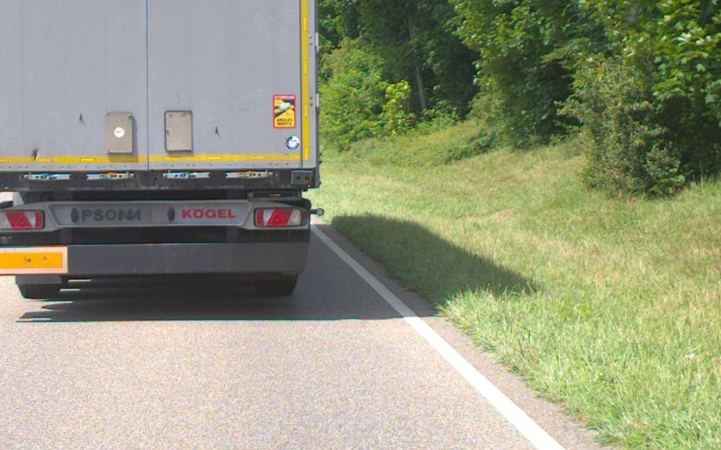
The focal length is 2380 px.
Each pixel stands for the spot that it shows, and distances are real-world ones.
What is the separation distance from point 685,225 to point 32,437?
63.1ft

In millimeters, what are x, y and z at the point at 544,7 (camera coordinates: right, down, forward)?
(4528, -5319, 58707)

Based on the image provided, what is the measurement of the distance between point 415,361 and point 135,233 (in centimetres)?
364

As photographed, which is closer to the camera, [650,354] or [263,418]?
[263,418]

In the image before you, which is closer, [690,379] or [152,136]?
[690,379]

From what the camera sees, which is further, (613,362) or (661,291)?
(661,291)

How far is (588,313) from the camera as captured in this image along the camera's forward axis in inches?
671

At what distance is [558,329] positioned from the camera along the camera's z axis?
624 inches

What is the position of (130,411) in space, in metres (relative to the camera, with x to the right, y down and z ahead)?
(-1.21, 0.98, 12.48)

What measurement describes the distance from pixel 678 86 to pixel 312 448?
2517 cm

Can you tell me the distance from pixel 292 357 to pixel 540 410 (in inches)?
122

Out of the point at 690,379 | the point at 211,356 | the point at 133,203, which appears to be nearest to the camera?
the point at 690,379

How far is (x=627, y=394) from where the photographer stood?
12395 mm

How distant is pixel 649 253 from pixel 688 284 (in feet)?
14.9

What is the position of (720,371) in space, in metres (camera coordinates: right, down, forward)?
(2.03, 0.82, 13.57)

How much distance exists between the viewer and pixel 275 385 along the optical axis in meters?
13.7

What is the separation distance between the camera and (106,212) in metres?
17.1

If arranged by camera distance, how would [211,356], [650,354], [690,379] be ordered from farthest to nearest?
[211,356] → [650,354] → [690,379]

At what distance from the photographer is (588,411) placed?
12209 mm

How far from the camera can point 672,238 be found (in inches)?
1099

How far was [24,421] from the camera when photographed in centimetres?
1211

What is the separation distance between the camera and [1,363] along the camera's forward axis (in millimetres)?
15020

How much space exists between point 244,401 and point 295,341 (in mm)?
3560
